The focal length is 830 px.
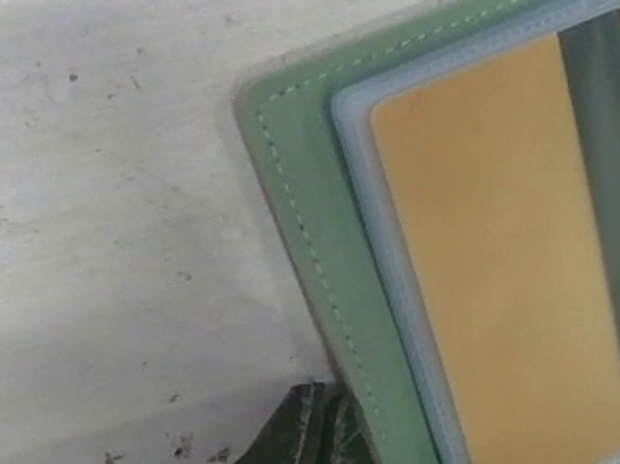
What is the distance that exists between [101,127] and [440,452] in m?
0.085

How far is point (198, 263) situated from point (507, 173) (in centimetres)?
5.5

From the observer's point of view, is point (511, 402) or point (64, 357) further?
point (511, 402)

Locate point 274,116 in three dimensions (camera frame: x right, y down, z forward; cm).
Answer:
(-0.6, -1.8, 13.6)

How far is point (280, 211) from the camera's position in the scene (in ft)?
0.461

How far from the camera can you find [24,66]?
0.405ft

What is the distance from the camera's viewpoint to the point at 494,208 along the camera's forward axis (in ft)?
0.473

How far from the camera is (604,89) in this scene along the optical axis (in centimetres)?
14.6

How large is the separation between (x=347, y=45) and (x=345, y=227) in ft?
0.098

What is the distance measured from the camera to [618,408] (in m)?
0.162

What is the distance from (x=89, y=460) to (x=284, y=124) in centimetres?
6.5

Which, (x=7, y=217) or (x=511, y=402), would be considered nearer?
(x=7, y=217)

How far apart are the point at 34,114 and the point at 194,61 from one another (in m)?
0.025

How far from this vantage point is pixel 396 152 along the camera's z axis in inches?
5.41

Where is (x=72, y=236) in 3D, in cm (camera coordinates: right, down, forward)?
(-3.7, 0.1, 13.1)

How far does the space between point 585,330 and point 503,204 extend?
3.2 centimetres

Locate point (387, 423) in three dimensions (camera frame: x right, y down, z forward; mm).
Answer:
(15, 36, 152)

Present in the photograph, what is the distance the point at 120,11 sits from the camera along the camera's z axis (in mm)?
126

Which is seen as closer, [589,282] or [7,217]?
[7,217]

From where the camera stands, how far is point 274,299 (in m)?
0.144

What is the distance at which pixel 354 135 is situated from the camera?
0.447 ft
